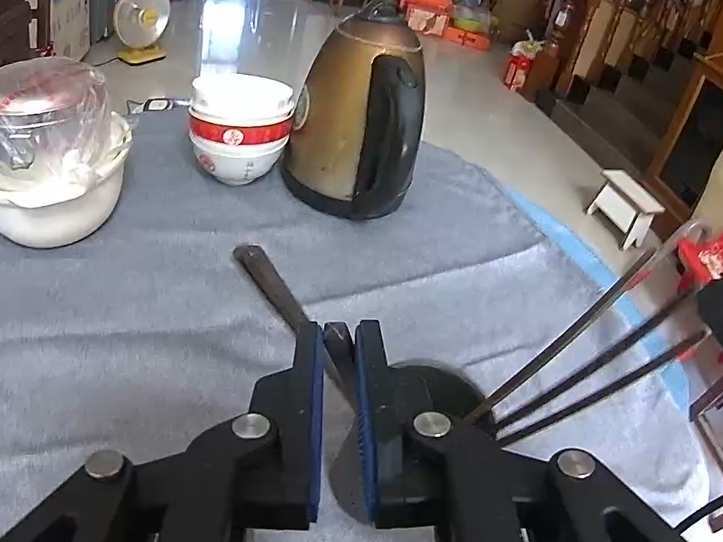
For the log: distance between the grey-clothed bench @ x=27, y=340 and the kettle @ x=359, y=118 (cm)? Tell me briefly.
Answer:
Close to 37.8 cm.
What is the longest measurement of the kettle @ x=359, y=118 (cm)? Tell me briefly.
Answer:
It's about 24.6 cm long.
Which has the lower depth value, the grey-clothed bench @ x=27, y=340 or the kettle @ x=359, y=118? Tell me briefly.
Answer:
The grey-clothed bench is in front.
